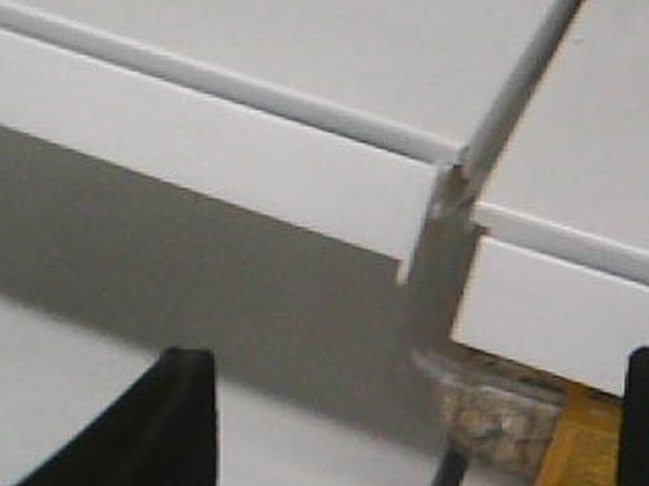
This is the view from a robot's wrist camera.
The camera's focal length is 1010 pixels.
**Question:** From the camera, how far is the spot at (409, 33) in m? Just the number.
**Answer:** 0.32

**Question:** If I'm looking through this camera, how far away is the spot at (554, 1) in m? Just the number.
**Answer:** 0.35

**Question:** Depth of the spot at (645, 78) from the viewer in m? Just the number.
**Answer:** 0.31

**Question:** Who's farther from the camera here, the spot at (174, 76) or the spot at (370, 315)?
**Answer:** spot at (370, 315)

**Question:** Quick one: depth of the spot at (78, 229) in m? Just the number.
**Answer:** 0.70

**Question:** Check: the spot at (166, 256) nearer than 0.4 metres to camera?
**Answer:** Nope

